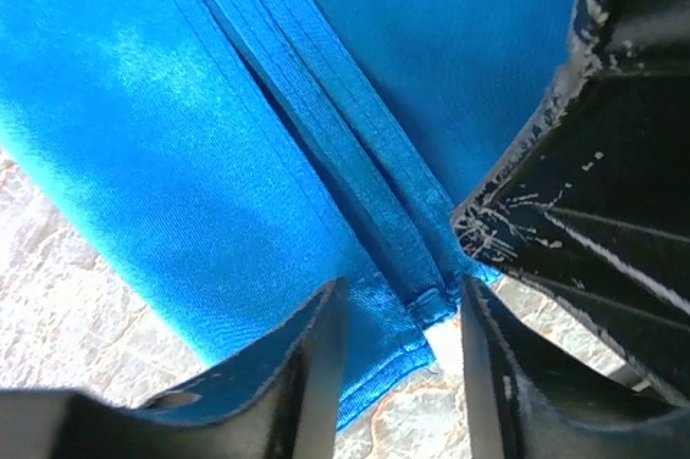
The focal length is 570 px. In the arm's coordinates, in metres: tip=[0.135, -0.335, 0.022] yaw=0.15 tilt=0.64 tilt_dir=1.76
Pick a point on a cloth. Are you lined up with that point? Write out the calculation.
Cloth: at (258, 78)
Where the gripper would land if it went straight down: (402, 292)
Gap right in the image ≈ -0.035 m
Gap up in the image ≈ 0.056 m
Image right, in the arm's axes = (cos(yaw), sin(yaw)) = (cos(0.15), sin(0.15)) = (0.989, 0.149)
Image up, in the arm's axes = (-sin(yaw), cos(yaw)) = (-0.149, 0.989)
Move = gap right × image right + gap up × image up = -0.035 × (0.989, 0.149) + 0.056 × (-0.149, 0.989) = (-0.043, 0.050) m
Target = tip + move = (0.135, -0.335) + (-0.043, 0.050) = (0.092, -0.285) m
Length of the move = √((-0.043)² + 0.050²) = 0.066 m
Lined up (within 0.02 m)? 0.066 ≥ 0.02, so no
